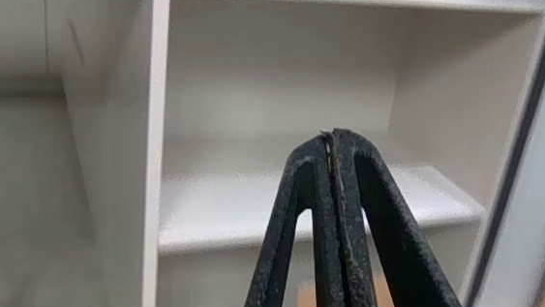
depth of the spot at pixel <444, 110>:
113.1 cm.
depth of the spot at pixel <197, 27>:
109.4 cm.
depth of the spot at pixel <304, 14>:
114.4 cm.
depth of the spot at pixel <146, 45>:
75.1 cm.
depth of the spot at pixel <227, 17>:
110.3 cm.
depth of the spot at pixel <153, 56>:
71.9 cm.
